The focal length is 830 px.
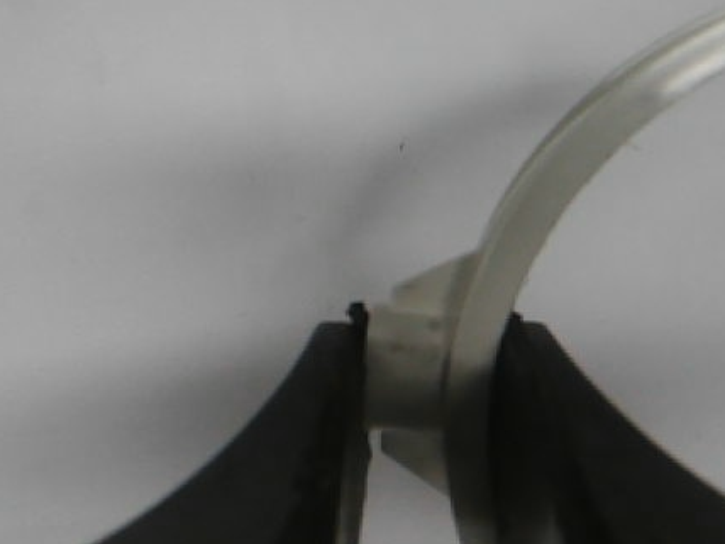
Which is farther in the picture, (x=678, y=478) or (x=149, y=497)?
(x=149, y=497)

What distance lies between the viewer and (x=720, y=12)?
0.351 feet

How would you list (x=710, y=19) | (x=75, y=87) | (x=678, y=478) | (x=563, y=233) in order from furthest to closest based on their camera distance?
(x=563, y=233)
(x=75, y=87)
(x=710, y=19)
(x=678, y=478)

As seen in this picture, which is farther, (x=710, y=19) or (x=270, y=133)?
(x=270, y=133)

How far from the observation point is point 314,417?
0.095 m

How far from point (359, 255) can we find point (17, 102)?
0.310 ft

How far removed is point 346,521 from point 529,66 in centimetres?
16.2

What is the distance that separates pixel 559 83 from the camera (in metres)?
0.233

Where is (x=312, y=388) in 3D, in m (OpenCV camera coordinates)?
(-0.006, 0.014, 0.103)

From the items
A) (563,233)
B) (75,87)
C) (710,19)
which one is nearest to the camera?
(710,19)

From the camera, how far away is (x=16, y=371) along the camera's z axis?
21.7 cm

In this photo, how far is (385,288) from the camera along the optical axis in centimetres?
22.9

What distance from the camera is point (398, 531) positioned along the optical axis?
0.234 meters

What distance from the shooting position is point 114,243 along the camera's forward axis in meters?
0.219

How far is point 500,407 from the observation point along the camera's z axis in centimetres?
11.8

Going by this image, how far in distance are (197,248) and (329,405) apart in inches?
5.14

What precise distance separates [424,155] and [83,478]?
0.120m

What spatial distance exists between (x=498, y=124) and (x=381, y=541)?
118 millimetres

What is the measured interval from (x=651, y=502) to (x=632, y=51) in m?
0.189

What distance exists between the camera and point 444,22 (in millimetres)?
227

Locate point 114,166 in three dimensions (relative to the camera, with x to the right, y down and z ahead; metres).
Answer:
(-0.063, -0.027, 0.217)

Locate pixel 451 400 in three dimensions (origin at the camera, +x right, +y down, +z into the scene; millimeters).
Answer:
(13, 18, 121)

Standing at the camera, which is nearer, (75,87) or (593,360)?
(75,87)
